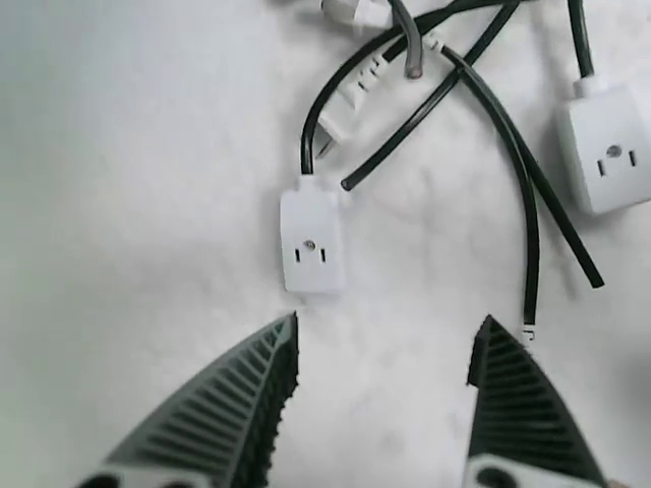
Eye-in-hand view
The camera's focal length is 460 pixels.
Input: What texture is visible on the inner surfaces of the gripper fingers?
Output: Parallel raised ridges
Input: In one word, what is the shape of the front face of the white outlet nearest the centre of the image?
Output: Rectangular
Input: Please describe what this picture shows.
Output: A gripper with two dark, ridged fingers is positioned above a pale surface on which white electrical connectors and pieces of black cable are lying.
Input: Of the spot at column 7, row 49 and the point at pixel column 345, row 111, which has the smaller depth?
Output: The point at pixel column 345, row 111.
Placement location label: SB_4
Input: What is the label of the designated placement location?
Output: SB_4
